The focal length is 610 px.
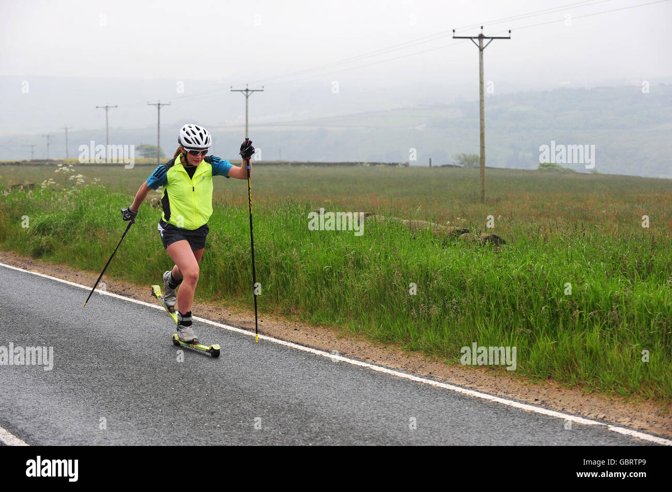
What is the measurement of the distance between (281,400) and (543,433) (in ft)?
7.23

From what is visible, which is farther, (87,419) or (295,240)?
(295,240)

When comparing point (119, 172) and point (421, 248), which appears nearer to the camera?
point (421, 248)

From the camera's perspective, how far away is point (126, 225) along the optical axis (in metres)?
13.8

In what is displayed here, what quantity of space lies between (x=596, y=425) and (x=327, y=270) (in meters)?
4.80

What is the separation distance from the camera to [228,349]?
23.1 ft

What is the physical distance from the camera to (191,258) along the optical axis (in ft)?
21.9

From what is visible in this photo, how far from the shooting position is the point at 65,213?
49.3ft

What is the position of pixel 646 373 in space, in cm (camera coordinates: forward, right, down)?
(560, 285, 117)

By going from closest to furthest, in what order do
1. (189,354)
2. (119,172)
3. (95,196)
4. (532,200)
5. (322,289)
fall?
1. (189,354)
2. (322,289)
3. (95,196)
4. (532,200)
5. (119,172)

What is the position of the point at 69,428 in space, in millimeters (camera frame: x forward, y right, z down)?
(4754, -2079, 1421)

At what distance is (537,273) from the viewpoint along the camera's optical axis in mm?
7188

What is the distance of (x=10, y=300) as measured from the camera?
31.4ft

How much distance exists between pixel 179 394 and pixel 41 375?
1.63 meters

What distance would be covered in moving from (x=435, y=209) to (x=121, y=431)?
24.7 m

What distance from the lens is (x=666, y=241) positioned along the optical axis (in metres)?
9.28

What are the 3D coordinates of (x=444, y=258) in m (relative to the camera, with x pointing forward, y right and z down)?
(8.36, 1.48, 0.18)

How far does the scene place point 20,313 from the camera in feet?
28.7

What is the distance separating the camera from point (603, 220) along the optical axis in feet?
70.7

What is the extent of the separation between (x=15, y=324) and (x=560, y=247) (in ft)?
25.5

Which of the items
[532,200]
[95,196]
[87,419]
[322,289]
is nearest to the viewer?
[87,419]

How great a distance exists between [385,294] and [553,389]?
277 cm

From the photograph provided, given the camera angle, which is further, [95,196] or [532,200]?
[532,200]
